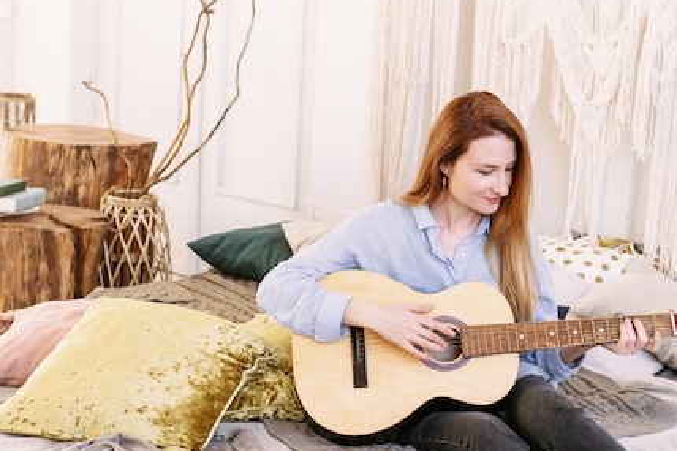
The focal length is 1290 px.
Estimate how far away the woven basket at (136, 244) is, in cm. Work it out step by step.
Opposite edges: (136, 189), (136, 285)
True size ≈ 29.2 cm
Size in pixels = 285 - 189 = 96 px
Depth = focal length · true size / size in pixels = 1290 · 29.2 / 96 = 392.4 cm
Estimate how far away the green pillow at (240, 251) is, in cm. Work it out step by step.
Opposite edges: (188, 247), (284, 233)
True size ≈ 28.1 cm
Size in pixels = √((284 - 188)² + (247 - 233)²) = 97 px
Depth = focal length · true size / size in pixels = 1290 · 28.1 / 97 = 373.7 cm
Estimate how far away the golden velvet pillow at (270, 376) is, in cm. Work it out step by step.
Opposite edges: (262, 313), (262, 420)
True size ≈ 21.9 cm
Size in pixels = 420 - 313 = 107 px
Depth = focal length · true size / size in pixels = 1290 · 21.9 / 107 = 264.0 cm
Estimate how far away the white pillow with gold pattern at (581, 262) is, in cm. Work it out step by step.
Opposite edges: (539, 243), (625, 270)
True size ≈ 24.6 cm
Size in pixels = √((625 - 539)² + (270 - 243)²) = 90 px
Depth = focal length · true size / size in pixels = 1290 · 24.6 / 90 = 352.6 cm
